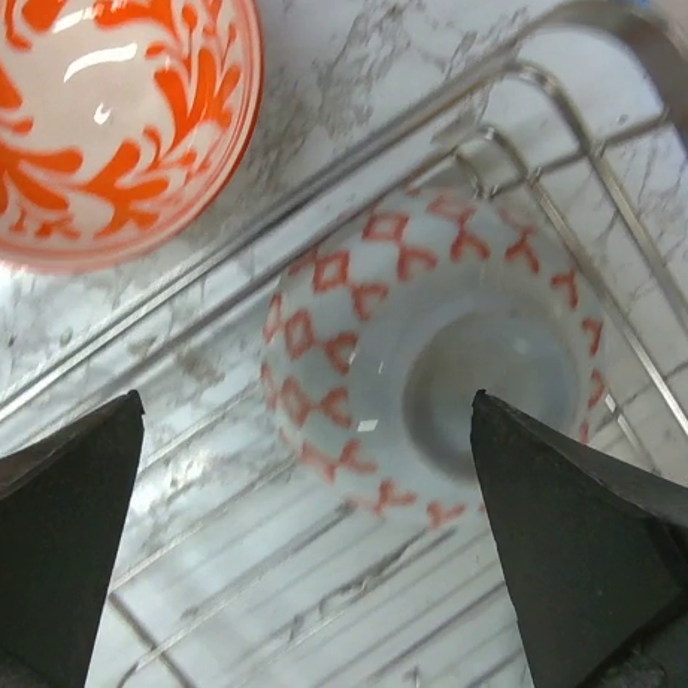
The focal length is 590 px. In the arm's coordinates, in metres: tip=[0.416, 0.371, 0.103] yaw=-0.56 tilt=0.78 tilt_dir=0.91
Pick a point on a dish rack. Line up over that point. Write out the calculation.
Dish rack: pixel (317, 594)
Going straight down, the gripper lands at: (298, 396)
Error right in the image ≈ 0.012 m
Error up in the image ≈ -0.099 m
Image right, in the arm's axes = (cos(yaw), sin(yaw)) = (cos(-0.56), sin(-0.56)) = (0.847, -0.531)
Image up, in the arm's axes = (-sin(yaw), cos(yaw)) = (0.531, 0.847)
Move = error right * image right + error up * image up = 0.012 * (0.847, -0.531) + (-0.099) * (0.531, 0.847) = (-0.042, -0.090) m
Goal = tip + move = (0.416, 0.371) + (-0.042, -0.090) = (0.374, 0.281) m
Distance to move = sqrt((-0.042)^2 + (-0.090)^2) = 0.099 m
Lined up before moving (within 0.02 m)? 0.099 >= 0.02, so no
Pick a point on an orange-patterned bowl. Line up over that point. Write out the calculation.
Orange-patterned bowl: pixel (54, 117)
Going straight down, the gripper lands at: (298, 396)
Error right in the image ≈ -0.080 m
Error up in the image ≈ 0.089 m
Image right, in the arm's axes = (cos(yaw), sin(yaw)) = (cos(-0.56), sin(-0.56)) = (0.847, -0.531)
Image up, in the arm's axes = (-sin(yaw), cos(yaw)) = (0.531, 0.847)
Move = error right * image right + error up * image up = -0.080 * (0.847, -0.531) + 0.089 * (0.531, 0.847) = (-0.021, 0.118) m
Goal = tip + move = (0.416, 0.371) + (-0.021, 0.118) = (0.395, 0.489) m
Distance to move = sqrt((-0.021)^2 + 0.118^2) = 0.120 m
Lined up before moving (within 0.02 m)? 0.120 >= 0.02, so no
